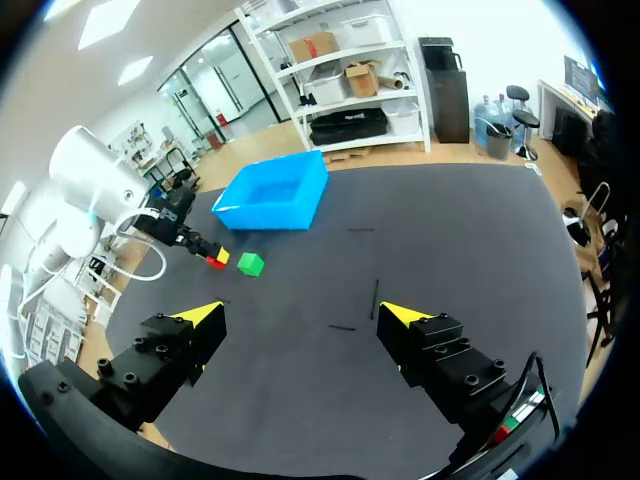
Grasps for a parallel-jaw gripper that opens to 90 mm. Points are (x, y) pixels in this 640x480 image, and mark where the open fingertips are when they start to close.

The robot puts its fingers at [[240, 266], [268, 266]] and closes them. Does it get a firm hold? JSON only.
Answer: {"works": true}

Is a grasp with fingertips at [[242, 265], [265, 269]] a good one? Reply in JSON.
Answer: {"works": true}

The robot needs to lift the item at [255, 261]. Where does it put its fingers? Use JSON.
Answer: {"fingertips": [[245, 284], [262, 251]]}

